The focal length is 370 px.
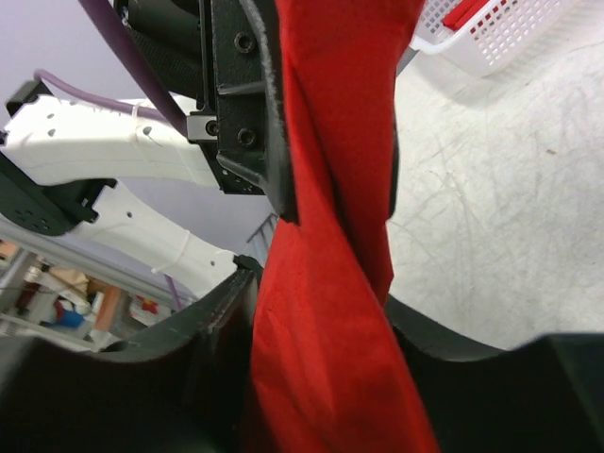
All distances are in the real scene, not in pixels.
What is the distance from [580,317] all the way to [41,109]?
1.581 ft

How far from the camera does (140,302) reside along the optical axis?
0.845 meters

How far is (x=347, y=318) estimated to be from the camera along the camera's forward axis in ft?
0.230

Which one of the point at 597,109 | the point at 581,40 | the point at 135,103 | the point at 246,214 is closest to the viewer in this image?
the point at 135,103

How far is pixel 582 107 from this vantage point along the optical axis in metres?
0.394

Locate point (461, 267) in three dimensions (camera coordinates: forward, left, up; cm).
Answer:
(41.1, -18.0, -4.7)

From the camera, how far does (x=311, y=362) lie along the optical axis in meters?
0.072

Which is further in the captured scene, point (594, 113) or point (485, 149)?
point (485, 149)

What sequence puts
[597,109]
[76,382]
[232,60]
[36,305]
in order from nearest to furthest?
[76,382] < [232,60] < [597,109] < [36,305]

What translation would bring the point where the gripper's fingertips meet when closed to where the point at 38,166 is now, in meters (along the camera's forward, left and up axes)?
(0.161, 0.218, 0.068)

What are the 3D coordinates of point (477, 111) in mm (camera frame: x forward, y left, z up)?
(511, -245, 157)

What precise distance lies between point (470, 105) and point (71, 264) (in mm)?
778

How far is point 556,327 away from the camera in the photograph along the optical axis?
31.4 cm

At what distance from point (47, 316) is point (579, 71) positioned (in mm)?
3045

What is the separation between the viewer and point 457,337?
0.080m

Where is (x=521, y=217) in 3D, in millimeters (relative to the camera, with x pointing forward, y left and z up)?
(386, -232, 8)

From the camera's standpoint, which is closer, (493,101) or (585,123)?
(585,123)

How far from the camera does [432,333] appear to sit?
0.263 ft

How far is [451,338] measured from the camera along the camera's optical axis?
0.078 meters

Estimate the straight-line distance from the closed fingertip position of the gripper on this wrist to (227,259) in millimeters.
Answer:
369

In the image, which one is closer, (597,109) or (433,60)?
(597,109)

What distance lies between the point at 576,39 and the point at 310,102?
1.790ft

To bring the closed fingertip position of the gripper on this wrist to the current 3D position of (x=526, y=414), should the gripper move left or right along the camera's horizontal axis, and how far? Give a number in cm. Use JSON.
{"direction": "right", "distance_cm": 2.4}

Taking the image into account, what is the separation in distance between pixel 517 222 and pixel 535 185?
0.045m

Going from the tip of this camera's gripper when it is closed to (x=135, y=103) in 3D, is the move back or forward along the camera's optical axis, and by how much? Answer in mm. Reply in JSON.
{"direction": "forward", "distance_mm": 146}

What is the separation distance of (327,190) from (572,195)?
1.283 ft

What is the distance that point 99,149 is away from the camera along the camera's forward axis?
287 mm
